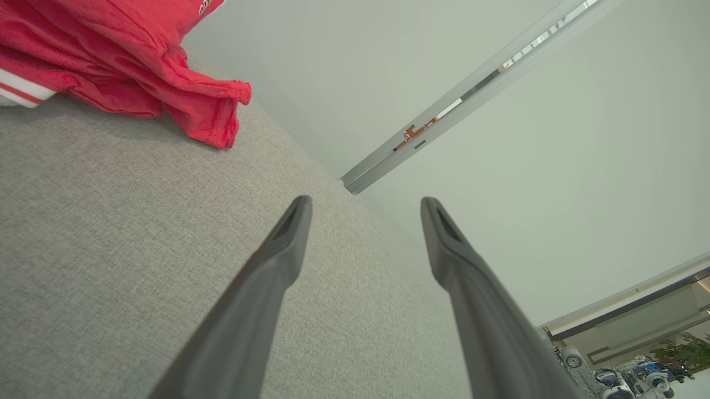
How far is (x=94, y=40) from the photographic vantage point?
16.7cm

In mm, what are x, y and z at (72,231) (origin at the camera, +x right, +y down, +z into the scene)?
(-171, 25, 156)

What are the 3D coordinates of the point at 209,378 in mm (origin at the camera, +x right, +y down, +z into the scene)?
(-28, 36, 51)

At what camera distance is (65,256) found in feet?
0.484

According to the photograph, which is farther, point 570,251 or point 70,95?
point 570,251

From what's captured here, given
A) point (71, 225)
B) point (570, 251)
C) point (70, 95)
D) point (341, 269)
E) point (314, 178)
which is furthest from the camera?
point (570, 251)

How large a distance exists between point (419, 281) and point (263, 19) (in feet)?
2.164

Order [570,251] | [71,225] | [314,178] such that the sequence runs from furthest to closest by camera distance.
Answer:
[570,251] → [314,178] → [71,225]

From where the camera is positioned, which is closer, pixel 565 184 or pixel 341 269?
pixel 341 269

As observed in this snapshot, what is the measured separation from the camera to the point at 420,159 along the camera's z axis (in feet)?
2.501

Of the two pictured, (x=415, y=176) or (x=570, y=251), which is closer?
(x=415, y=176)

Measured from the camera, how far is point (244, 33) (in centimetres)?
62.6

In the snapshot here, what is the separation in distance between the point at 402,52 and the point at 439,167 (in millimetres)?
323

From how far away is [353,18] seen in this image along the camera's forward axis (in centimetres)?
59.9

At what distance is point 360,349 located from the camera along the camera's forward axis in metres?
0.278

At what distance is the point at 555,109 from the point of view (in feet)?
2.203

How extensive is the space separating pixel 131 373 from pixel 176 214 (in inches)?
4.29

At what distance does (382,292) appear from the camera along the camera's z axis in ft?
1.205

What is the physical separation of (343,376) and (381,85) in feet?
2.011

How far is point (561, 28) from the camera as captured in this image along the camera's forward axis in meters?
0.583

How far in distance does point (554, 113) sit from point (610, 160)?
0.240 m

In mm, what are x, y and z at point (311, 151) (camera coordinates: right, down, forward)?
(-120, -114, 771)

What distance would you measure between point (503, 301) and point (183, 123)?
0.277 m
